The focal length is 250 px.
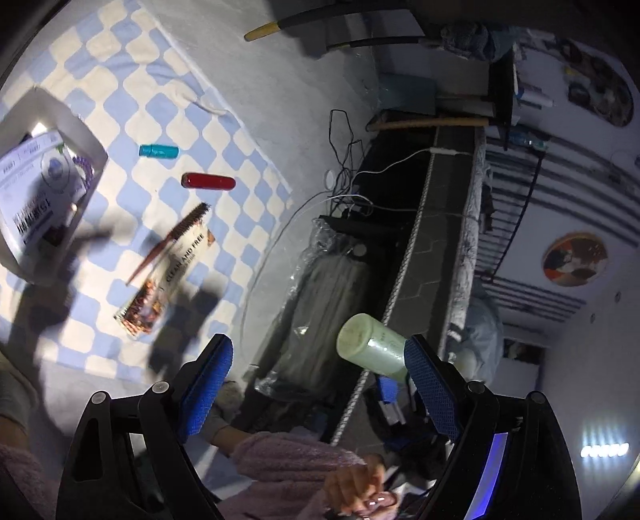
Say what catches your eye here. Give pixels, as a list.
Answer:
- white package (36, 180)
- printed packet (168, 280)
- teal tube (159, 151)
- grey box (86, 136)
- hairbrush (173, 237)
- red case (208, 181)

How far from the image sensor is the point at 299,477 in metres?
0.228
